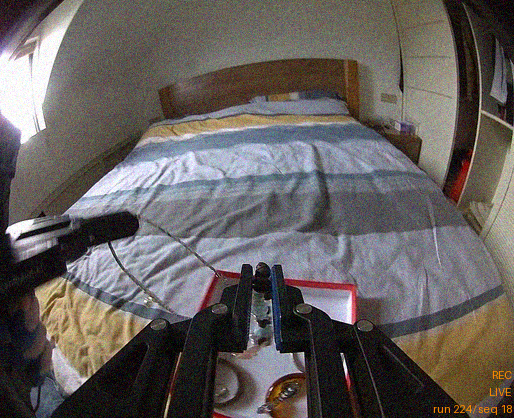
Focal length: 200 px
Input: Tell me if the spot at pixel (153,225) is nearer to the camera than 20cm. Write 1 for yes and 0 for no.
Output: 0
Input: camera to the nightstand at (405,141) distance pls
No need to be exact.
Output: 118cm
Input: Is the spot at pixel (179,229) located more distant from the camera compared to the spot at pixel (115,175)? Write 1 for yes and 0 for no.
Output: 0
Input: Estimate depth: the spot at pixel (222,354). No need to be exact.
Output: 22cm
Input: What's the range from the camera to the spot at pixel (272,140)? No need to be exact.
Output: 86cm
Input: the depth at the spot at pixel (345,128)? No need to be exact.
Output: 93cm
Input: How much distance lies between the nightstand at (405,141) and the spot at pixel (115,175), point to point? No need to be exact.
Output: 204cm
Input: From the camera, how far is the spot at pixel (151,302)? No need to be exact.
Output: 29cm
